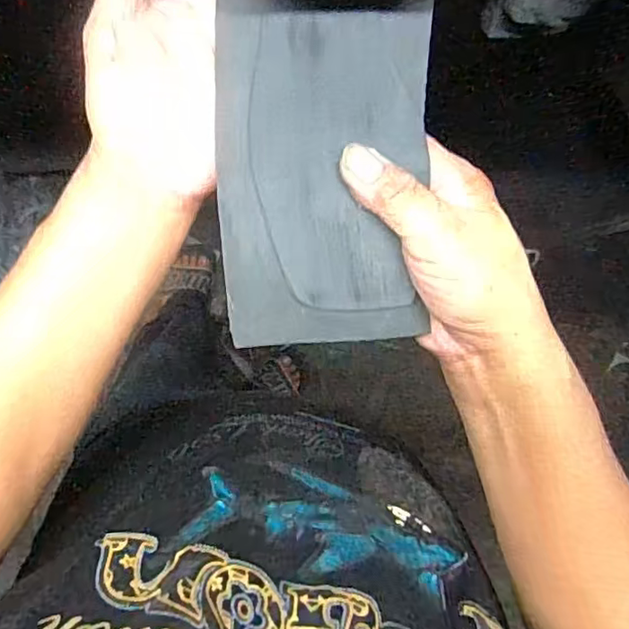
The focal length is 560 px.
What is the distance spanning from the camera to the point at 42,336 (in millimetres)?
276

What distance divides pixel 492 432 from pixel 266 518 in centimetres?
12.5

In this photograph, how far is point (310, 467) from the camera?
0.343 m

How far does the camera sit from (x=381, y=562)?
11.93 inches

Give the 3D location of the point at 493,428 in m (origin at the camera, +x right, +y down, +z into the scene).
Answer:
(0.092, 0.057, 0.309)

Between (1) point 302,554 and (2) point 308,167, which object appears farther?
(1) point 302,554

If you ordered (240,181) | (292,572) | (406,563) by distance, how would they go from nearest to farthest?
(240,181) < (292,572) < (406,563)

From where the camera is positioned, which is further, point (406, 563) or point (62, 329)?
point (406, 563)

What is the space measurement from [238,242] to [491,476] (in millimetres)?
190

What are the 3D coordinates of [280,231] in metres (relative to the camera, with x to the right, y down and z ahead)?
(-0.016, -0.040, 0.260)

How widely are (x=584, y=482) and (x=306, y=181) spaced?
0.657 ft

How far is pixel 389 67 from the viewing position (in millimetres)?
262

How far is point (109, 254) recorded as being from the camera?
27.4 cm

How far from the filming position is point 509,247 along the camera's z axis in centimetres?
26.7

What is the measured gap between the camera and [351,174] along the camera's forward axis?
0.261 m

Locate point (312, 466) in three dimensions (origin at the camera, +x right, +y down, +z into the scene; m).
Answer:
(-0.002, 0.087, 0.345)

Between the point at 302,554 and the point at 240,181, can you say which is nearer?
the point at 240,181

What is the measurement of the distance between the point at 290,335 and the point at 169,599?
119 millimetres

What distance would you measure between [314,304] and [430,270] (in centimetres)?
5.5

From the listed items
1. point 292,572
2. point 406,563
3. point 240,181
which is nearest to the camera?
point 240,181

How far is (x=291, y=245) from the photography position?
261 mm

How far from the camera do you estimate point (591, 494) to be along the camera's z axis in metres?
0.302

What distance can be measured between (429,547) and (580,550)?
0.243 ft
